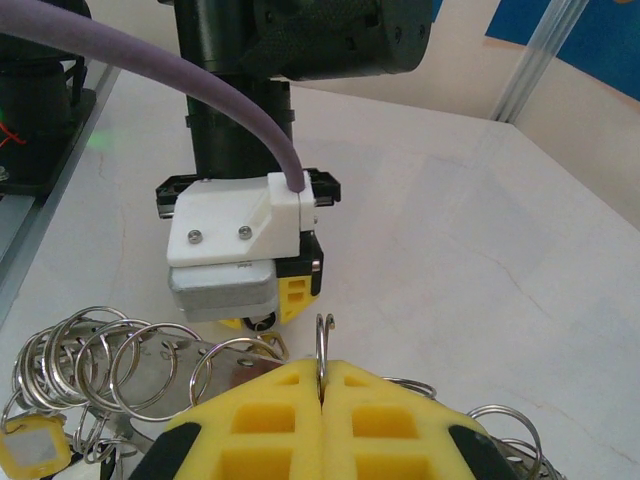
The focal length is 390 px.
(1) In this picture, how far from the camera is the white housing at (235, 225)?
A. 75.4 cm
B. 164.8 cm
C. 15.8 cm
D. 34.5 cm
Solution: C
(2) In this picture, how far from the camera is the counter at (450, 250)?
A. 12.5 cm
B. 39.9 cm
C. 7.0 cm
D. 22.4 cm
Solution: B
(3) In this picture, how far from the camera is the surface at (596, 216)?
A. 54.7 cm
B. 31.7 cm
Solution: A
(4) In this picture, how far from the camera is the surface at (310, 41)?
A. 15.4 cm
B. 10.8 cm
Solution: A
